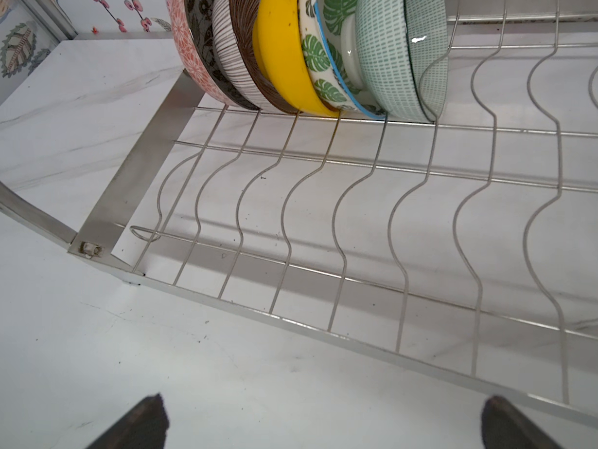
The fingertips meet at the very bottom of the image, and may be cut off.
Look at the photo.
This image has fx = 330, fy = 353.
fingertips to the yellow bowl located at x=284, y=39: 207 millimeters.
fingertips to the pink-patterned bowl located at x=181, y=44: 256 millimeters.
fingertips to the pale mint bowl located at x=389, y=49: 181 millimeters.
